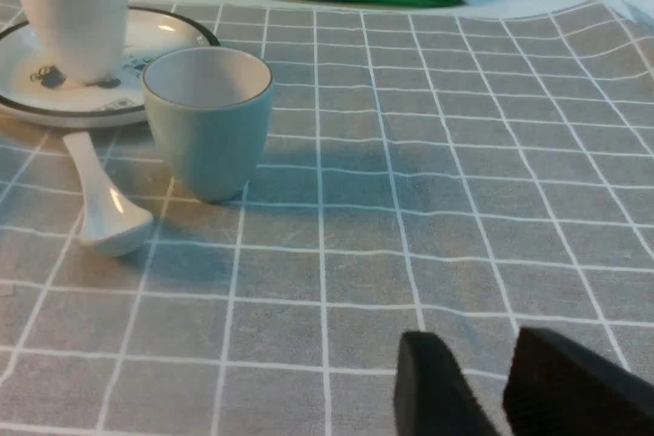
(1) i wonder if the cup at pixel [208, 89] is wider than 34 mm
Solution: Yes
(2) How far does the camera sit from the plate at pixel [20, 82]?
Solution: About 428 mm.
(3) If I'm looking through this camera, how far away is the cup at pixel [208, 89]?
Solution: It's roughly 340 mm from the lens.
(4) Taking depth into account, what's the distance between the cup at pixel [208, 89] and the plate at pixel [20, 82]?
Solution: 182 mm or so.
